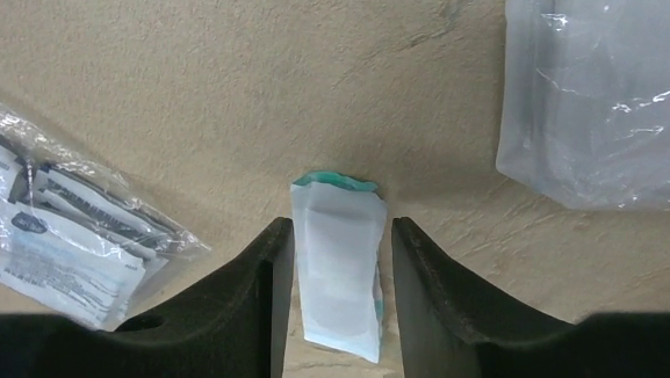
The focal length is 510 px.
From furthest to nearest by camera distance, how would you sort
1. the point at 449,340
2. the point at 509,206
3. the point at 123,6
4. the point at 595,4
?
the point at 509,206
the point at 123,6
the point at 595,4
the point at 449,340

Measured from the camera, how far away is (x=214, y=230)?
18.0 cm

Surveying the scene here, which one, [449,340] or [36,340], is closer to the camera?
[36,340]

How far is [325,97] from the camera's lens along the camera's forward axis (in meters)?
0.140

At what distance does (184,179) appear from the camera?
0.166 m

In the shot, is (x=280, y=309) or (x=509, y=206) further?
(x=509, y=206)

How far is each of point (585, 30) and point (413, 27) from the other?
0.039m

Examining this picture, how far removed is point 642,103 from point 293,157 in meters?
0.094

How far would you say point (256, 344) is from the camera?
3.34 inches

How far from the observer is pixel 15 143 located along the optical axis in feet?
0.537

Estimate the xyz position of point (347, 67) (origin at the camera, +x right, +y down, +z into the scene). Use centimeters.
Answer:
(0.3, -3.2, 13.3)

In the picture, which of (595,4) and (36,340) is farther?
(595,4)

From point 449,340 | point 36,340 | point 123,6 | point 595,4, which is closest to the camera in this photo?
point 36,340

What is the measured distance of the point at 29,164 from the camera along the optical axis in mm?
167

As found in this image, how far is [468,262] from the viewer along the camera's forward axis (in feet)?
0.568

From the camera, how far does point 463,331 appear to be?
6.7 centimetres

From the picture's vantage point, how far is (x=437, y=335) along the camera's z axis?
74mm

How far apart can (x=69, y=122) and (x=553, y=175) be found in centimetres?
14.4

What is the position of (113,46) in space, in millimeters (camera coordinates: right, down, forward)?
(-61, -39, 139)

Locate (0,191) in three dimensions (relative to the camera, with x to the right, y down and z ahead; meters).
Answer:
(-0.111, 0.001, 0.169)

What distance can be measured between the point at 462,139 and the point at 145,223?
4.35 inches

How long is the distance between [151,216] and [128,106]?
4.3 centimetres

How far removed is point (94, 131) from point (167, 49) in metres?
0.042
